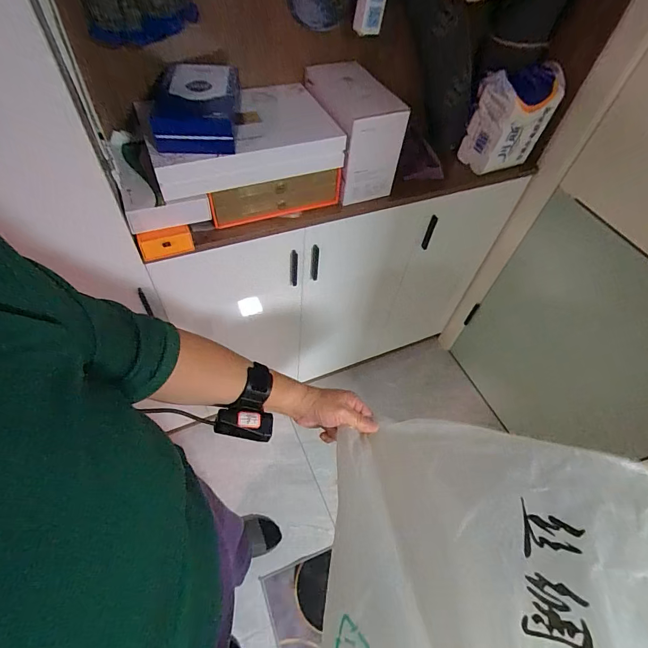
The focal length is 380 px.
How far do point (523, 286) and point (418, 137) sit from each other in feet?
2.180

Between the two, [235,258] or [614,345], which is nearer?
[235,258]

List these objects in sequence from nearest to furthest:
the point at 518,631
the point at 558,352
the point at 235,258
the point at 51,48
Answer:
the point at 518,631, the point at 51,48, the point at 235,258, the point at 558,352

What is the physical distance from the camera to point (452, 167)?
1038 mm

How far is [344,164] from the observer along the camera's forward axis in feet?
2.595

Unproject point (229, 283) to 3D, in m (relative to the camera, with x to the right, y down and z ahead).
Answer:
(-0.215, -0.091, 0.858)

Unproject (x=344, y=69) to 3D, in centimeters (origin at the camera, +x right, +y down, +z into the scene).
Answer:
(4.3, -52.9, 78.7)

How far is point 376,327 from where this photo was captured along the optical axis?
146.1 cm

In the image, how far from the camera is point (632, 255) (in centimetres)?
107.7

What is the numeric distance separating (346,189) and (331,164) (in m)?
0.095

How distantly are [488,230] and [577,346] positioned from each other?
21.56 inches

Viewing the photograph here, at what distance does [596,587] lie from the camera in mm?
323

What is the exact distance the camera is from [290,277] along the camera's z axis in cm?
94.2

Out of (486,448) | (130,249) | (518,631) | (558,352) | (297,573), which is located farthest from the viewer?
(558,352)

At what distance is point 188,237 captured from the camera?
29.32 inches

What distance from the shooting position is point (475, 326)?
1517 mm

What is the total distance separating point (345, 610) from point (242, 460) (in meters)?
1.054

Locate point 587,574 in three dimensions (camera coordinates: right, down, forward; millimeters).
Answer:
(229, 218, 329)

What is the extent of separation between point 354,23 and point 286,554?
141.5cm

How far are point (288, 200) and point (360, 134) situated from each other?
196mm

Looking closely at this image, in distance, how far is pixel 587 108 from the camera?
90.9cm

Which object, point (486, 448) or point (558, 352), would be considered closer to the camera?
point (486, 448)

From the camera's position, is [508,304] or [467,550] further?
[508,304]
